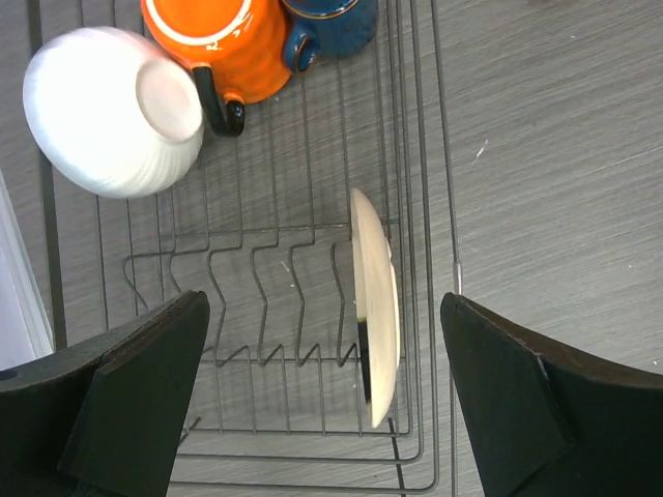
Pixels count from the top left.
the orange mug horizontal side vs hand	left
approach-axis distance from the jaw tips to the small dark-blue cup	0.20 m
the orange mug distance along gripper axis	0.18 m
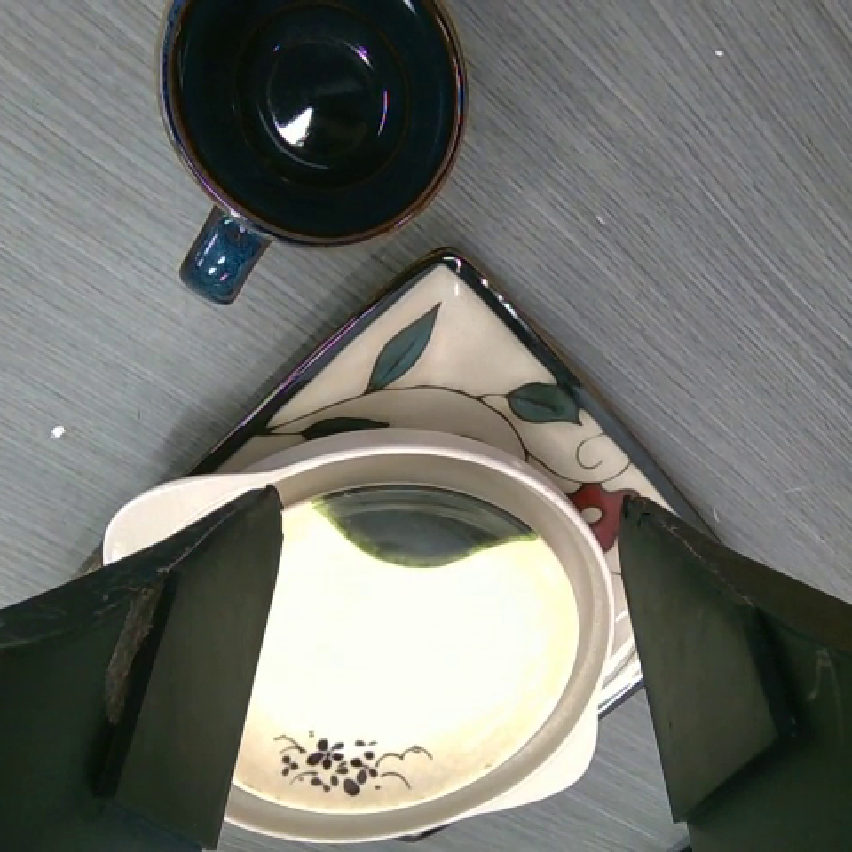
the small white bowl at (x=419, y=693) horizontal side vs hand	left
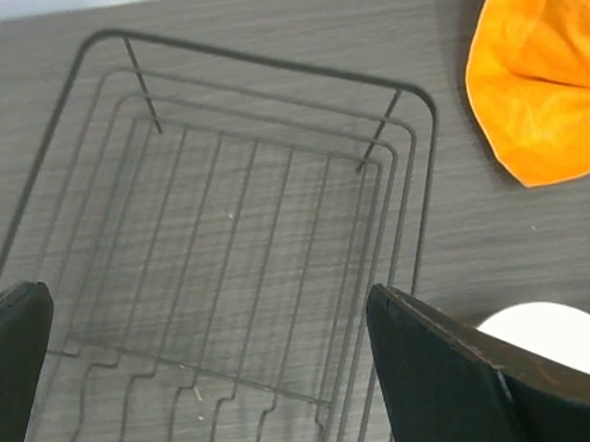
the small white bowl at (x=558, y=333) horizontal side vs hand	right
